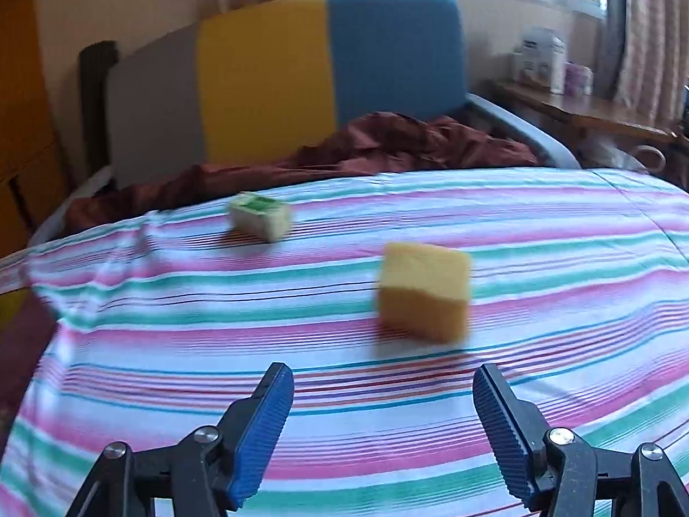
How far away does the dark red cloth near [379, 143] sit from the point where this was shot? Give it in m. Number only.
0.537
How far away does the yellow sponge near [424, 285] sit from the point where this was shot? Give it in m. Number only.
0.202
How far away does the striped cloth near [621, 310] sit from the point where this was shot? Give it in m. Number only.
0.218
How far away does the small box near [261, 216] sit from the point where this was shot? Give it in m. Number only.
0.293
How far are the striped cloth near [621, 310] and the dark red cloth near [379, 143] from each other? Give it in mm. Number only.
454
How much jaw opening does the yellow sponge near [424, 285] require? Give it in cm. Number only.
5.6
